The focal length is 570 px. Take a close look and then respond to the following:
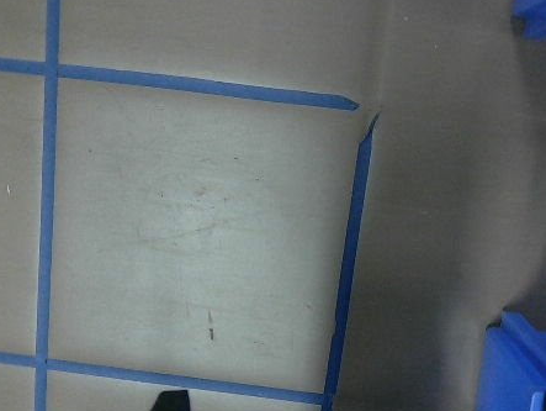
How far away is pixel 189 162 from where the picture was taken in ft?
1.466

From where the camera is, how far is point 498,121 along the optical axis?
41.7 centimetres

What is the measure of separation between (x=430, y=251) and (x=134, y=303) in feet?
0.791

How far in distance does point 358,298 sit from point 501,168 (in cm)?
14.8

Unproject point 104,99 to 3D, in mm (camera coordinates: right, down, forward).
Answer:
(-128, -81, 446)

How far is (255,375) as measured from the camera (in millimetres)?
469

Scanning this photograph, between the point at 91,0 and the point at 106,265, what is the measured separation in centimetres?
20.3

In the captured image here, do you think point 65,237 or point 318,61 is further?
point 65,237

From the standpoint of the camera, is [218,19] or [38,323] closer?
[218,19]

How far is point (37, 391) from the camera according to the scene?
1.614 feet

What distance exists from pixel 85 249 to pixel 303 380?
0.676 feet

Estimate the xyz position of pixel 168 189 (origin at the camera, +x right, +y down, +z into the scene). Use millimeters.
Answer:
(-82, -12, 452)

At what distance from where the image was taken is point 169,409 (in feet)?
0.430

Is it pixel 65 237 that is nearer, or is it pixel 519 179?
pixel 519 179

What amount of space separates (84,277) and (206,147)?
14.7 centimetres

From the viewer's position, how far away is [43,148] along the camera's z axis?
1.500 ft

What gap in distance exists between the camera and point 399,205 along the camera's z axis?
435 millimetres

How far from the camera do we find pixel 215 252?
1.496 feet

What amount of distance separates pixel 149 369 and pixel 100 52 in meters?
0.255

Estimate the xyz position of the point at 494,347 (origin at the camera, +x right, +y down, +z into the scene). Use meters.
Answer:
(0.168, 0.108, 0.421)

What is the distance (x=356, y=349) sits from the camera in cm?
45.6
